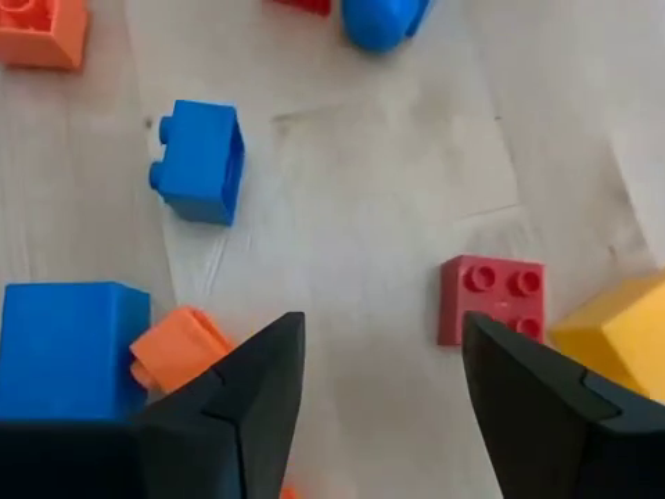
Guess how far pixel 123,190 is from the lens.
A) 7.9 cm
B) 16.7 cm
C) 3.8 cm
B) 16.7 cm
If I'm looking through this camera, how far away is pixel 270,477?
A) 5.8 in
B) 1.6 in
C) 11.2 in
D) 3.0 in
D) 3.0 in
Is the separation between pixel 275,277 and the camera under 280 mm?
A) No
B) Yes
B) Yes
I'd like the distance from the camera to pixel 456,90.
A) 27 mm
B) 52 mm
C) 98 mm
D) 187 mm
D) 187 mm
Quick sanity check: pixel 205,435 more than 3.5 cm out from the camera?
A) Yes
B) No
A) Yes
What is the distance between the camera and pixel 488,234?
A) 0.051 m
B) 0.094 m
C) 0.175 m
C) 0.175 m
